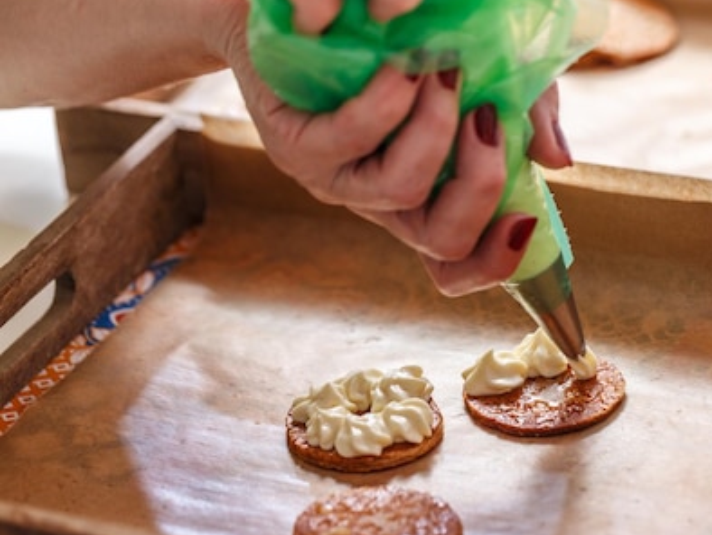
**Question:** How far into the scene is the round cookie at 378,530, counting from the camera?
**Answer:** Estimated at 84.3 centimeters.

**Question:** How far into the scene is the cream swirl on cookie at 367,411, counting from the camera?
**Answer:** Estimated at 92.0 centimeters.

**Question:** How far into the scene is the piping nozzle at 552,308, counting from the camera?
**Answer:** Estimated at 88.5 centimeters.

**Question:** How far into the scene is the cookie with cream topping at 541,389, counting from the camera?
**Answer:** Estimated at 92.8 centimeters.

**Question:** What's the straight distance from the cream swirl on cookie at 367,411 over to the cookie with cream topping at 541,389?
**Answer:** My estimate is 6.6 centimeters.

